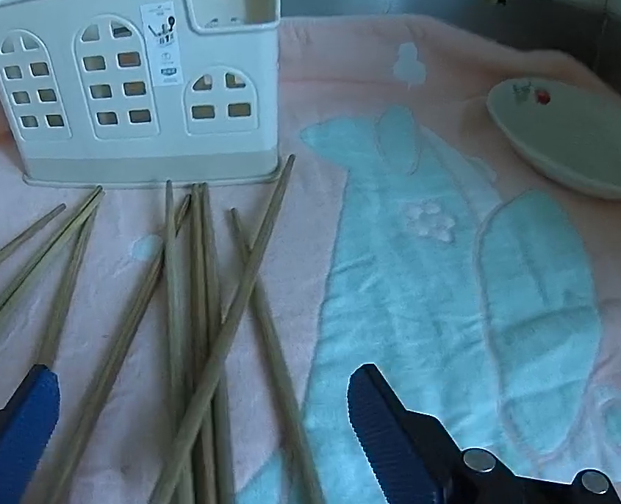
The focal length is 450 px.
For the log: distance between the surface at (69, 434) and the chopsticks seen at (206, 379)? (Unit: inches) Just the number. 2.6
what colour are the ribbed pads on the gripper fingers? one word Blue
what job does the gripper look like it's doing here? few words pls Likely putting chopsticks into a holder
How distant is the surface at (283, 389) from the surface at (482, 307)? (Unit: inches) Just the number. 4.6
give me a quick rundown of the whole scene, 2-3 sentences Several thin wooden chopsticks lie loosely on a pink cloth with a large light-blue pattern. A pale plastic basket with window-shaped cutouts stands behind them, and part of a shallow dish is at the upper right. Two gripper fingers show at the bottom of the view.
